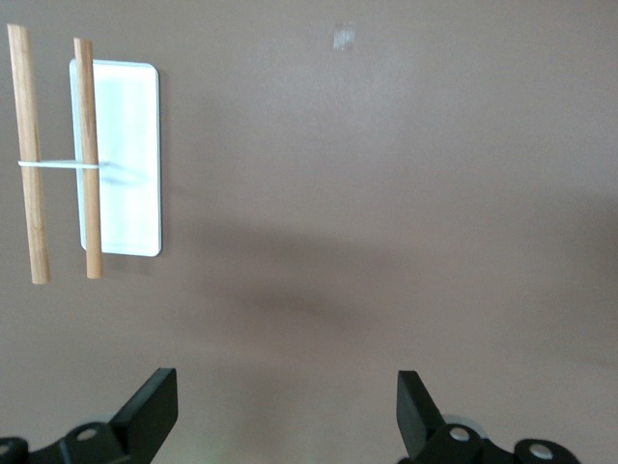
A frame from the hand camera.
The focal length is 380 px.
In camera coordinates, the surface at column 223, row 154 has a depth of 18.6 inches.
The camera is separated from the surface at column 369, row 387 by 21.2 inches.
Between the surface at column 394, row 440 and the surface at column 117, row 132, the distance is 22.7 inches.
